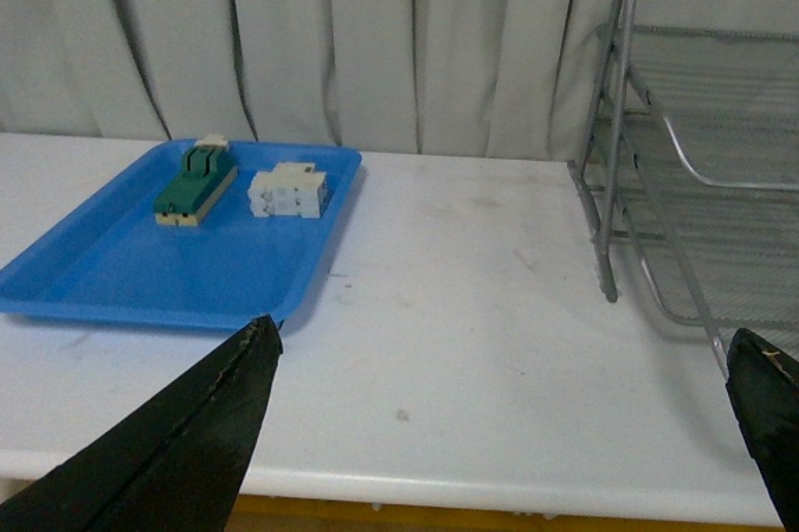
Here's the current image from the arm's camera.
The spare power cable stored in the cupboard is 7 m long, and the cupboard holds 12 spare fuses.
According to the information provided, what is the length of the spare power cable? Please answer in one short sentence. The spare power cable is 7 m long.
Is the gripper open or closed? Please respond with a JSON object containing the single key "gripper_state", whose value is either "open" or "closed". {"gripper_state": "open"}
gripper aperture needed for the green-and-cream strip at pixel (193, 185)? 0.054 m
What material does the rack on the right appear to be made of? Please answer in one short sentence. The rack appears to be made of metal.
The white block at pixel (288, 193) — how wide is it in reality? 0.082 m
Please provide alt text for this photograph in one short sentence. A robot gripper faces a white tabletop holding a blue tray with two small objects, beside a grey rack.
